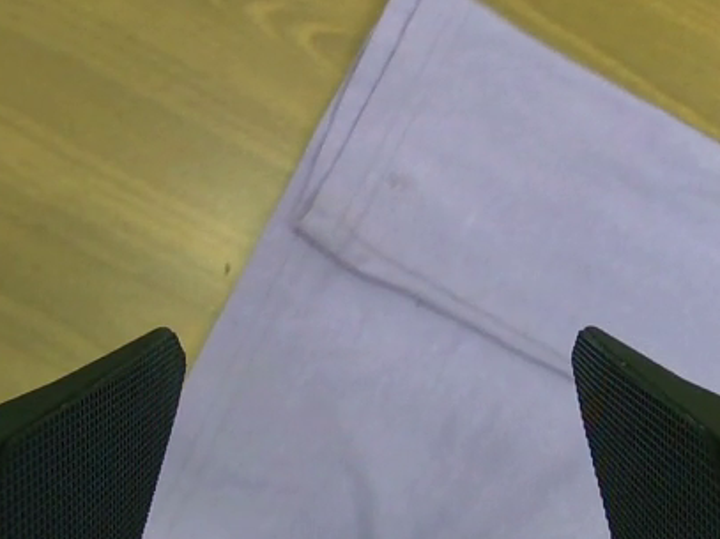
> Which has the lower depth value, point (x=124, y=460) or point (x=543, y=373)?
point (x=124, y=460)
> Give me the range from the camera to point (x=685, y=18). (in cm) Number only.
30.9
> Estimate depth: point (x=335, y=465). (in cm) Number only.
28.1
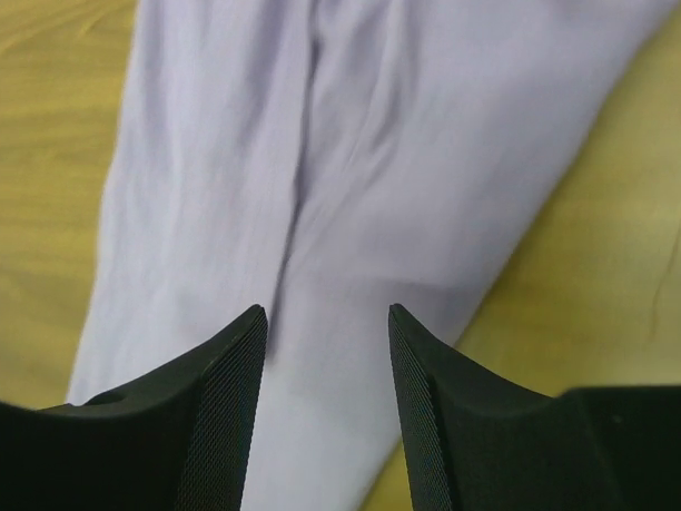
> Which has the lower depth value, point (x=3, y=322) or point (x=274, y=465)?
point (x=274, y=465)
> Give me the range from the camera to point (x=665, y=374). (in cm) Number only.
15.1
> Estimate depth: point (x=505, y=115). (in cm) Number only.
16.3
